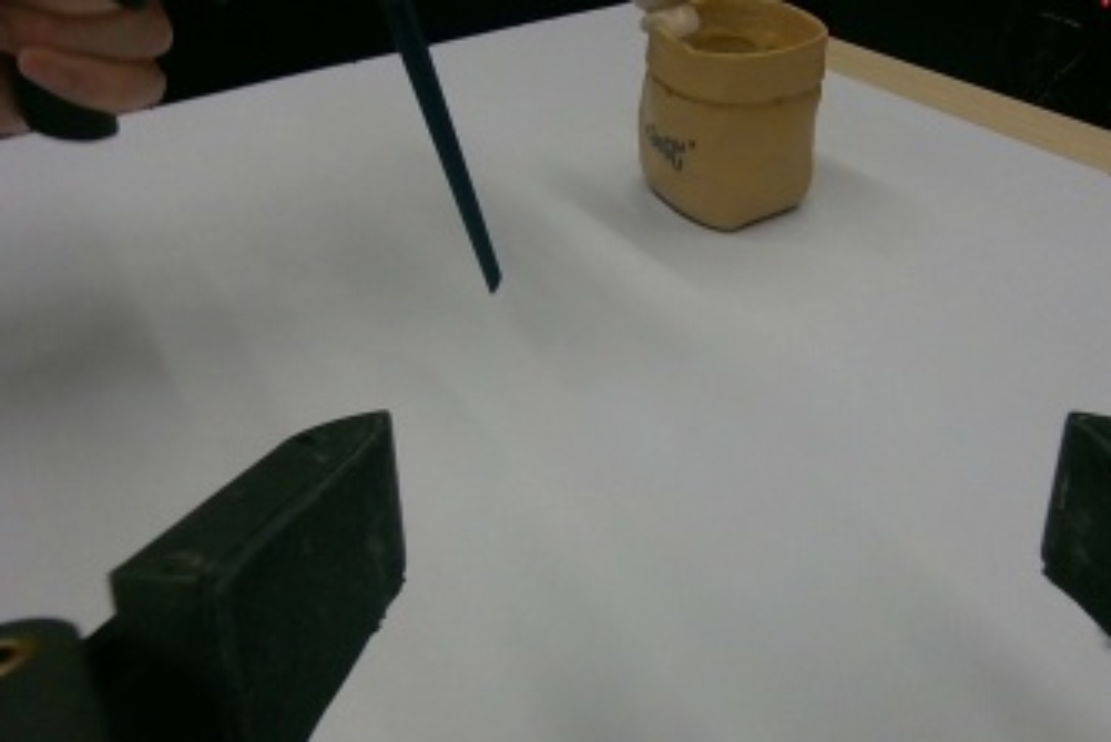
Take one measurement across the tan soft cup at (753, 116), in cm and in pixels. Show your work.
True size ≈ 7.6 cm
Endpoints: (640, 116), (816, 116)
Size in the image = 816 - 640 = 176 px
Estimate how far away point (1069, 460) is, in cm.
9.0
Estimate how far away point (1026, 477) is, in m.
0.217
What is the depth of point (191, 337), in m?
0.275
